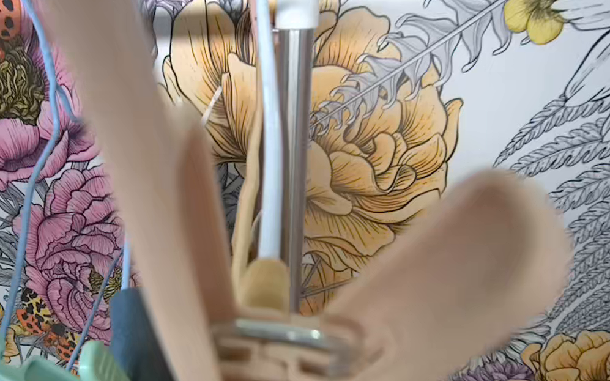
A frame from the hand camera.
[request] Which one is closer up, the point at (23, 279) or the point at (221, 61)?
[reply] Of the two, the point at (23, 279) and the point at (221, 61), the one nearest the camera is the point at (221, 61).
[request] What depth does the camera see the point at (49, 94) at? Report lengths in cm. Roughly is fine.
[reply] From the lens, the point at (49, 94) is about 47 centimetres away.
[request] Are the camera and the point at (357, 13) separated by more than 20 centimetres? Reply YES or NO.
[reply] YES
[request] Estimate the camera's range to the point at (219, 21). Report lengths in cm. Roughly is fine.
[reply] The camera is separated from the point at (219, 21) by 44 centimetres.
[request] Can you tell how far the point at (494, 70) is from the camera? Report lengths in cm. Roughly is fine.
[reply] The camera's distance to the point at (494, 70) comes out to 45 centimetres.
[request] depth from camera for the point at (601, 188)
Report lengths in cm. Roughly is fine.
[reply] The photo places the point at (601, 188) at a depth of 48 centimetres.
